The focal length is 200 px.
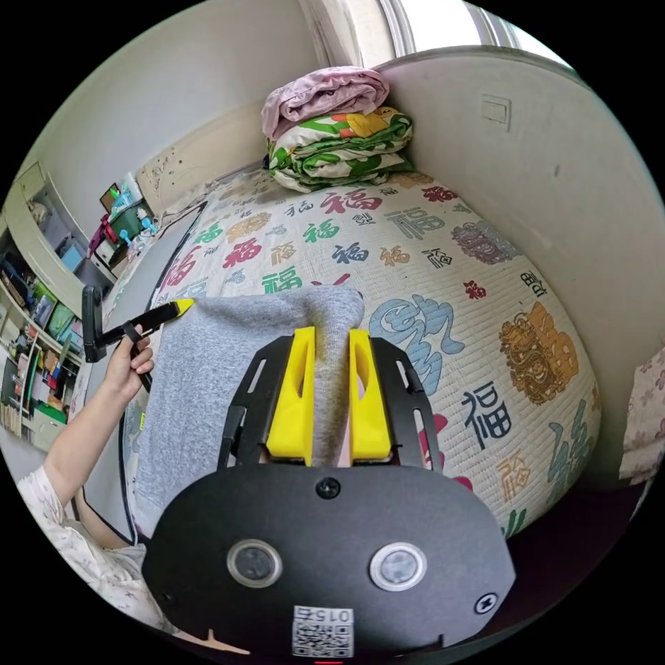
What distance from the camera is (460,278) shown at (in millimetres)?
379

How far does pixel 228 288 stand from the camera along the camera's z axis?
1.535ft

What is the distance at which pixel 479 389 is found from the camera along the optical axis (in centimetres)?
26.2

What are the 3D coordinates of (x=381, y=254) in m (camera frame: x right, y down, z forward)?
(0.118, -0.189, 0.453)

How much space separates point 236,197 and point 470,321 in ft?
4.26

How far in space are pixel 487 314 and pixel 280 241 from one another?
1.849 ft

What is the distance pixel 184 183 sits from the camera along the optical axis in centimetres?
127.8

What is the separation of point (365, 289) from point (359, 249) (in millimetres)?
138

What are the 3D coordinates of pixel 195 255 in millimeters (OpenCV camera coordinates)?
(-513, -293, 614)

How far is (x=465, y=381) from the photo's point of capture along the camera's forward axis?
0.899 feet

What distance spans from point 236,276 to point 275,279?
12.8 centimetres

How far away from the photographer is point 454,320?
0.33 metres

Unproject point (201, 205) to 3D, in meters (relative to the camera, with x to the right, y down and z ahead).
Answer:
(-0.931, -0.910, 1.072)

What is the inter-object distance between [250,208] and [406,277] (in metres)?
0.78

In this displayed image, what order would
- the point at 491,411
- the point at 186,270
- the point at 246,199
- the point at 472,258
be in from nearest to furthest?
the point at 491,411 < the point at 472,258 < the point at 186,270 < the point at 246,199

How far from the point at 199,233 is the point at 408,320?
0.97 m

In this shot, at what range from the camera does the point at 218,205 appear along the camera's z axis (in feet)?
3.08

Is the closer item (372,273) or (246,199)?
(372,273)

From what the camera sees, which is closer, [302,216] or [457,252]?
[457,252]

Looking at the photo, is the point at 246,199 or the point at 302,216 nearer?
the point at 302,216

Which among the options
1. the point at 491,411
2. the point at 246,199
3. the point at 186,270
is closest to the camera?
the point at 491,411

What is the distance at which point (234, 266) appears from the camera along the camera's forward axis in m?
0.52

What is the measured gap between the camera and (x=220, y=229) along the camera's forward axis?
0.70m
